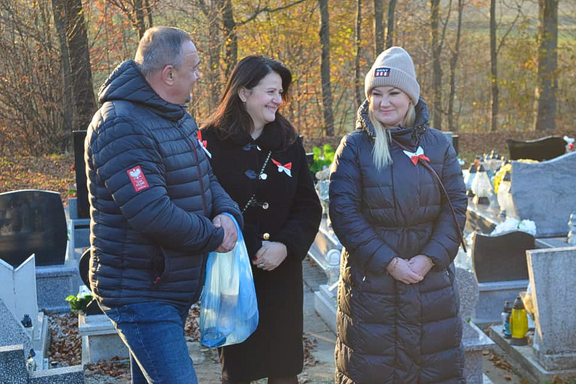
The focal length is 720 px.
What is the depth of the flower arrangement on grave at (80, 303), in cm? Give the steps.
Edges: (65, 298), (92, 298)
Physical size ≈ 21.4 cm
Size in the image = 92 − 65 = 27 px
Depth = focal length × physical size / size in the image = 720 × 21.4 / 27 = 570.7 cm
